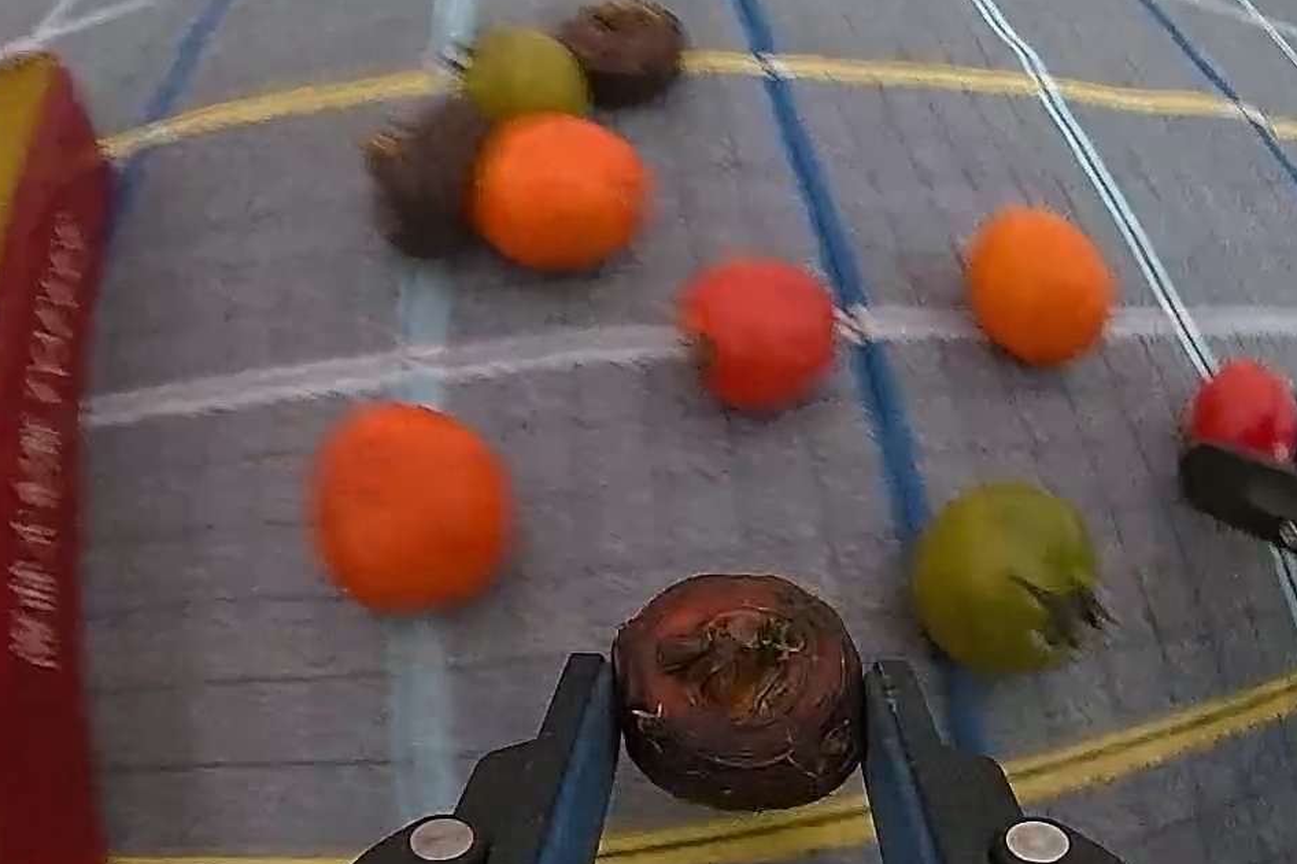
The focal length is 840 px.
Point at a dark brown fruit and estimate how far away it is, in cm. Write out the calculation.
Location: (734, 674)
Edge pixels: (620, 700), (860, 683)
Size in the image = sqrt((860 - 620)^2 + (700 - 683)^2) = 241 px
Actual size: about 3.3 cm
Depth = focal length * actual size / size in the image = 840 * 3.3 / 241 = 11.5 cm
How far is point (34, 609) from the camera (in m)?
0.120
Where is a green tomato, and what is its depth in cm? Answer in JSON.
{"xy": [1008, 557], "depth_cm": 13.9}
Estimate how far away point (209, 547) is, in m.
0.153
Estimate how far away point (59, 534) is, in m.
0.138
